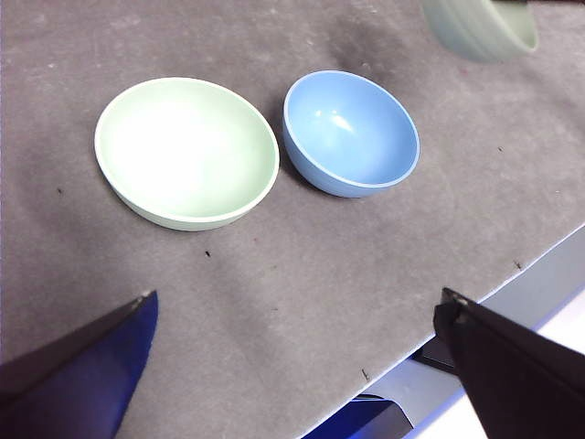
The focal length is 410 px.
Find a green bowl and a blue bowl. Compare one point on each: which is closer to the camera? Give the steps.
Green bowl: pixel (187, 151), depth: about 38.1 cm
Blue bowl: pixel (350, 136), depth: about 45.0 cm
Comparison: 38.1 < 45.0
Answer: green bowl
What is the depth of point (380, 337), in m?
0.357
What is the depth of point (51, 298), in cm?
29.5
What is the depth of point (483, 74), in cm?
60.7
